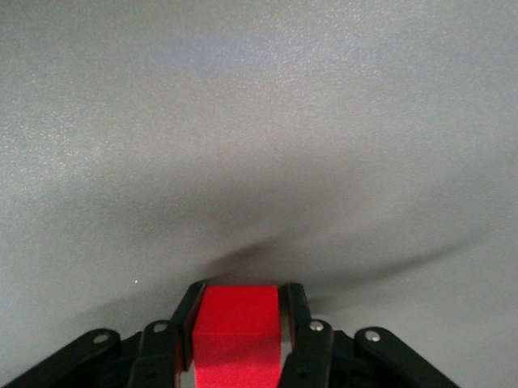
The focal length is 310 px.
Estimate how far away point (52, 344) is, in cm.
15.3
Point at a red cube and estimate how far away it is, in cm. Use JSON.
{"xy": [237, 331], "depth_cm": 12.1}
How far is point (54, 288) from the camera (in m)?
0.146
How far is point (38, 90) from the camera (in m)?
0.126
